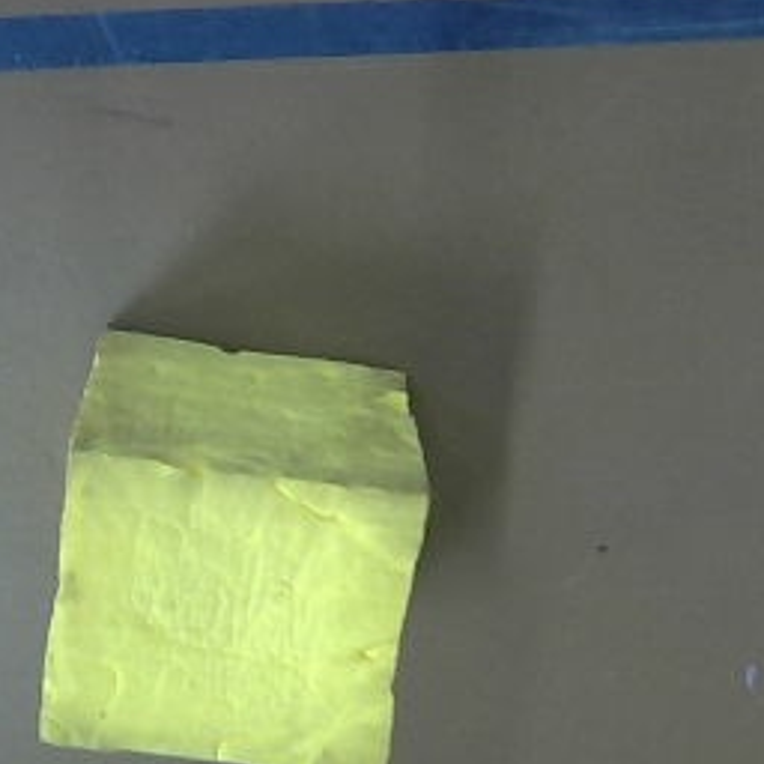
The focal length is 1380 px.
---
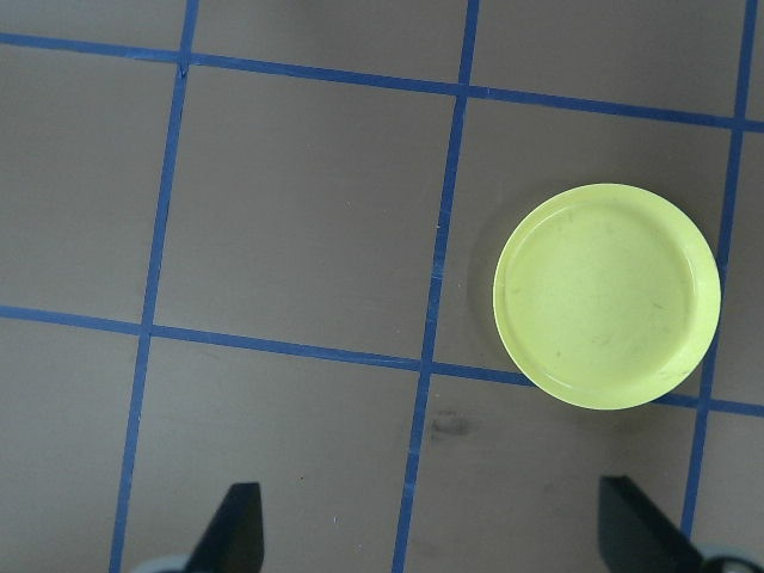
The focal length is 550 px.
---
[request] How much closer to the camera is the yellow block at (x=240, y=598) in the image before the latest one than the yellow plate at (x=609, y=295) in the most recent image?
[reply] 23.2 cm.
